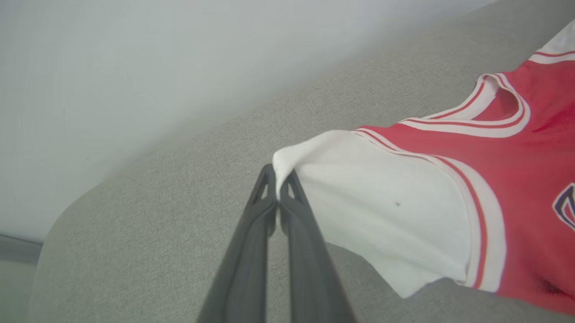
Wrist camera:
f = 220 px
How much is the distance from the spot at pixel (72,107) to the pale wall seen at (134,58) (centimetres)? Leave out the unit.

15

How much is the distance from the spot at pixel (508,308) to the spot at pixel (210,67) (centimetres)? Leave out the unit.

51

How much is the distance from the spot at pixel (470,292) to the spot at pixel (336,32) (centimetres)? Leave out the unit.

49

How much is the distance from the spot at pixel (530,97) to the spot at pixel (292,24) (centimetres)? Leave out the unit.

38

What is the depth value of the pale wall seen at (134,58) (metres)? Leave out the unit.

0.36

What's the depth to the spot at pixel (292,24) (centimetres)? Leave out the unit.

42

